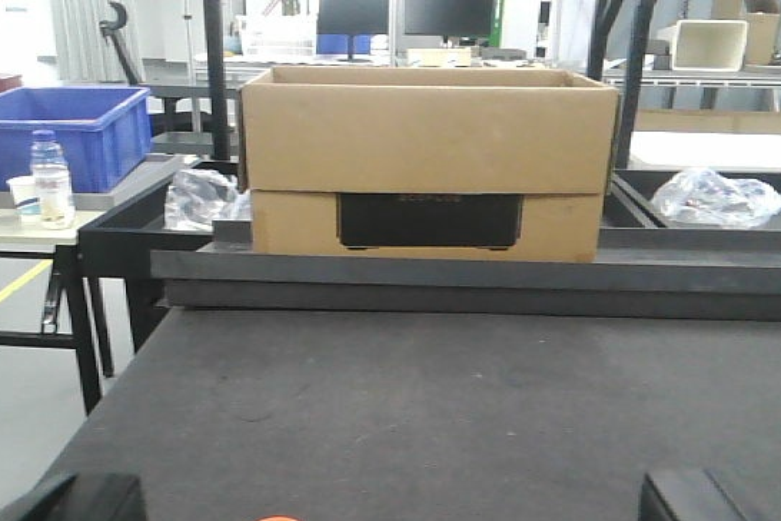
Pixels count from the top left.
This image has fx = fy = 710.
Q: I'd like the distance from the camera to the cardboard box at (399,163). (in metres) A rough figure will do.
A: roughly 0.88 m
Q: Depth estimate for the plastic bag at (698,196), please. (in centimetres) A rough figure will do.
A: roughly 160 cm
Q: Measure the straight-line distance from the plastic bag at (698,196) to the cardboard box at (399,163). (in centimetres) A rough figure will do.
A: roughly 100 cm
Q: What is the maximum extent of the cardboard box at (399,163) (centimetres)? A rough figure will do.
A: roughly 45 cm
